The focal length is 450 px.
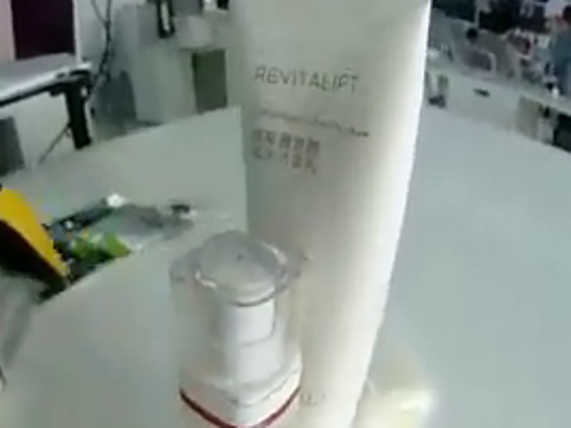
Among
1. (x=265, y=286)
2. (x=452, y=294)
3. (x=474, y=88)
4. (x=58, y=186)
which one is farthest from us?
(x=474, y=88)

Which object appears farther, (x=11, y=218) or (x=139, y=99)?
(x=139, y=99)

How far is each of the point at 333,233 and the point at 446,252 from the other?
0.979ft

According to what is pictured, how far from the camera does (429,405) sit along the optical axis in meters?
0.18

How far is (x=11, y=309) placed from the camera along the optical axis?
236 mm

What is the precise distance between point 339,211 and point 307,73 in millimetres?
35

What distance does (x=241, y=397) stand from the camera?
0.10 meters

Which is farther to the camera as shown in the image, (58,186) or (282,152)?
(58,186)

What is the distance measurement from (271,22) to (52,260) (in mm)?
126

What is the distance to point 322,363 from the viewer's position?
0.13 m

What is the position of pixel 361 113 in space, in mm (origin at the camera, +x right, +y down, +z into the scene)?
(19, -24, 105)

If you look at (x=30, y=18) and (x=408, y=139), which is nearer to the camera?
(x=408, y=139)

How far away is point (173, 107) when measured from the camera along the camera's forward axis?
149.41 inches

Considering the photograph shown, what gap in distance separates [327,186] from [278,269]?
26 millimetres

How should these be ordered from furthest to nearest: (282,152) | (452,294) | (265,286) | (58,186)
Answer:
(58,186) > (452,294) > (282,152) > (265,286)

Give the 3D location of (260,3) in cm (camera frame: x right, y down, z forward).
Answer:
(-0.3, -5.8, 11.5)

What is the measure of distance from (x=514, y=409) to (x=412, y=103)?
20.5 cm

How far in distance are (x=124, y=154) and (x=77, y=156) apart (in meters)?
0.08

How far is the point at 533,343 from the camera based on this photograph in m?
0.28

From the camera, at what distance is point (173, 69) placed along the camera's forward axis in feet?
12.08

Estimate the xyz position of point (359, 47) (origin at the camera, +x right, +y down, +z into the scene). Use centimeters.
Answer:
(1.9, -3.9, 10.1)

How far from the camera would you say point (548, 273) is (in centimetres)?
37.1

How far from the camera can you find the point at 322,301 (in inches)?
4.92
